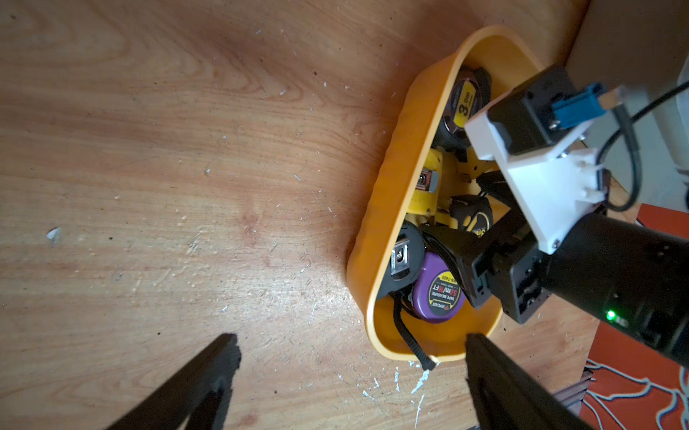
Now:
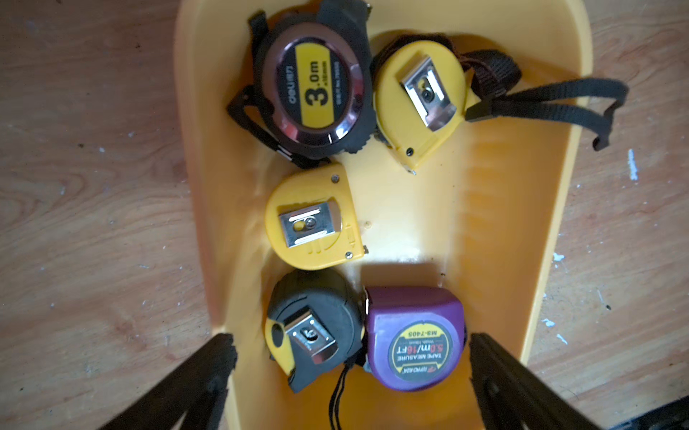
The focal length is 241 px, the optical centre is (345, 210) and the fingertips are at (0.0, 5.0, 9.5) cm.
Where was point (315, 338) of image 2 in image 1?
[400, 260]
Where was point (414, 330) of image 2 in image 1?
[445, 275]
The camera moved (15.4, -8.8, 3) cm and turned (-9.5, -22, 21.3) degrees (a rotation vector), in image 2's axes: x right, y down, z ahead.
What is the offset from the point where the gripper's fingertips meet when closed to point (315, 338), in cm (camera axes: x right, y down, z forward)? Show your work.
In image 1: (400, 260)
Lens distortion: small
Without the rotation = (400, 260) rotated by (9.5, 22, -21.3) degrees = (519, 179)
Shift in x = 519 - 315 = 204 px
Pixels from centre = 519 - 345 = 174 px
Depth = (focal length * move right - pixels from centre * move ahead) / shift = (241 * 15.4 - 174 * 3) / 204 = (3711.4 - 522) / 204 = 3189.4 / 204 = 15.6 cm
Right of the camera ≈ -2.0 cm
Down from the camera ≈ 7.8 cm
Offset = (right, down, depth) - fingertips = (-2.0, 7.8, 15.6) - (0.0, 5.0, 9.5) = (-2.0, 2.8, 6.1) cm
Would closing now pinch that exact spot? no
